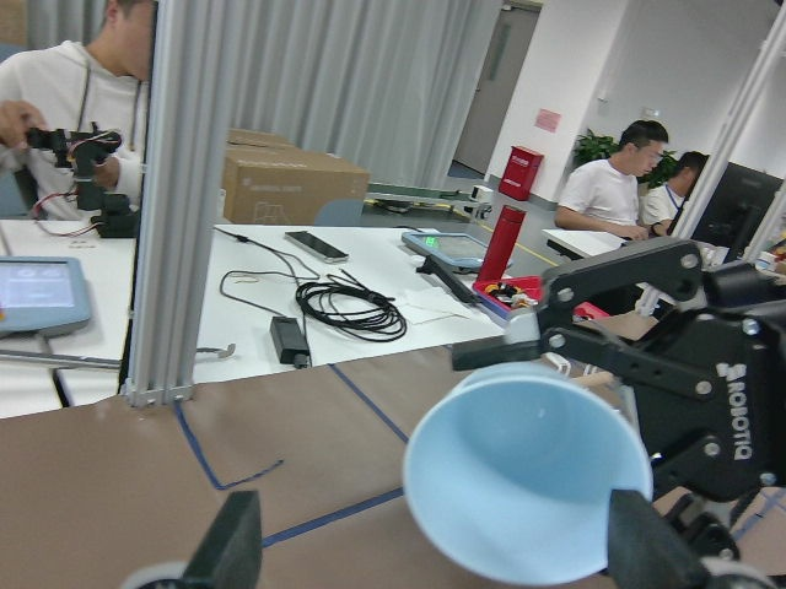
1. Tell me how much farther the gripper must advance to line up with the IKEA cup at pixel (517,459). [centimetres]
8.1cm
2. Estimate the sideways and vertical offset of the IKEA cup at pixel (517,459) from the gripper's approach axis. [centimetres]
Right by 3.9cm, down by 2.1cm
